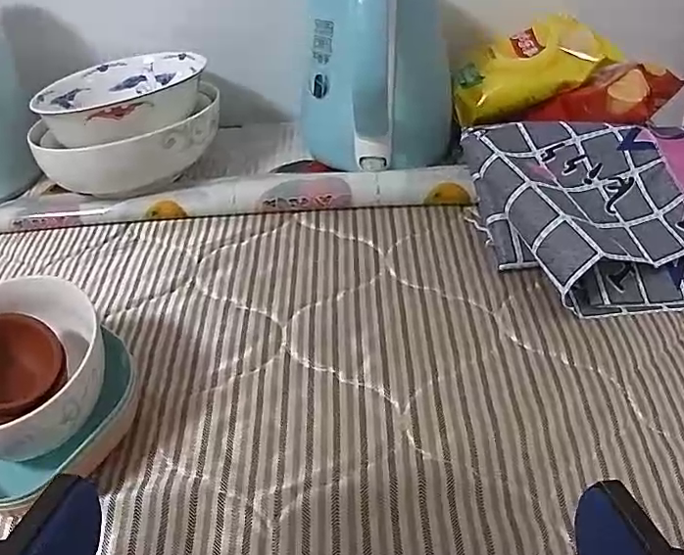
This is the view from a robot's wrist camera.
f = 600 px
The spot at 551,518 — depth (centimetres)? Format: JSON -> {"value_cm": 29.7}
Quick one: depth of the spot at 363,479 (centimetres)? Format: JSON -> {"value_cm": 32.2}
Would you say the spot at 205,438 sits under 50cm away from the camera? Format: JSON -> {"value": true}
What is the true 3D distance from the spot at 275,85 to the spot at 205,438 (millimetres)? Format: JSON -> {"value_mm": 438}
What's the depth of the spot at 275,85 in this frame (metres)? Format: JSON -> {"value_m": 0.654}
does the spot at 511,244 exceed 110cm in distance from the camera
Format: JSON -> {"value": false}
